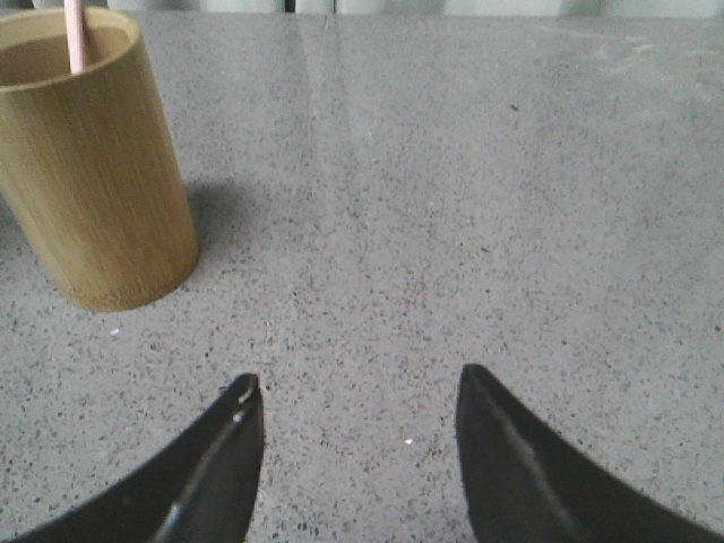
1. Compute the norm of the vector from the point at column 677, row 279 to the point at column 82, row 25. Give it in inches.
roughly 13.3 inches
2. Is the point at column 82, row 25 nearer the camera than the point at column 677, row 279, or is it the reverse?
the point at column 82, row 25
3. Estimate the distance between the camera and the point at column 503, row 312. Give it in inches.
roughly 11.8 inches
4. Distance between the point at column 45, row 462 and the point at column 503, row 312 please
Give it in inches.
roughly 9.0 inches
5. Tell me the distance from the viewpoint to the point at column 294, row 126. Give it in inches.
roughly 17.2 inches
